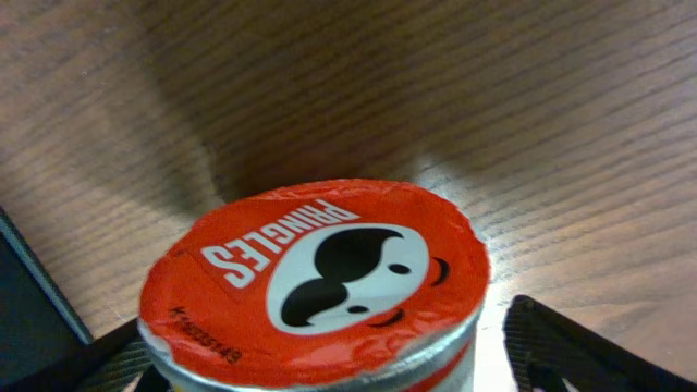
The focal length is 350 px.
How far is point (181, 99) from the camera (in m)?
0.10
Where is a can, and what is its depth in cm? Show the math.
Location: (313, 294)
Opposite edges: (144, 285), (486, 285)
Size in pixels = 486 - 144 = 342 px
Actual size ≈ 6.1 cm
Depth = focal length · actual size / size in pixels = 350 · 6.1 / 342 = 6.2 cm
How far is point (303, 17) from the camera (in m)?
0.09
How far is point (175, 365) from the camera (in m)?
0.05
